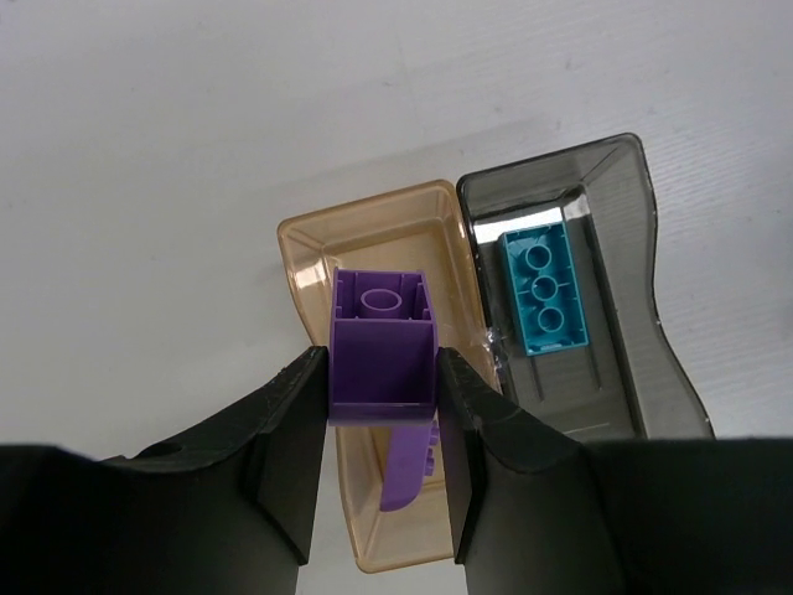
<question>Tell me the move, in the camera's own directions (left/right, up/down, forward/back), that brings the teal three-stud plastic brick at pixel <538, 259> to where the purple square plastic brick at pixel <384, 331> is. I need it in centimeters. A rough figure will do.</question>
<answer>Left: 7 cm, down: 3 cm and back: 10 cm</answer>
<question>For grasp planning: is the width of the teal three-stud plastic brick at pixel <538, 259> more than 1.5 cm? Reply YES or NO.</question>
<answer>YES</answer>
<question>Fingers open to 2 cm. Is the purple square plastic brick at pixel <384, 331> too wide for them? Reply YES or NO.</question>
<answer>YES</answer>
